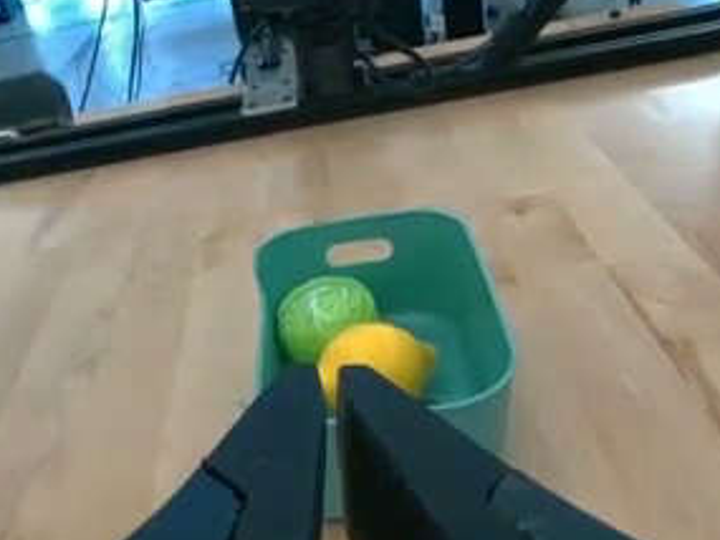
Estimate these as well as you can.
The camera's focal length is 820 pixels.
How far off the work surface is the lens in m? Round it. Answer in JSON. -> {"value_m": 0.24}
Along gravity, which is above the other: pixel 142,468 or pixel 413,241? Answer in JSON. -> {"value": "pixel 413,241"}
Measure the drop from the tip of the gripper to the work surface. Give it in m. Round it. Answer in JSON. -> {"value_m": 0.17}
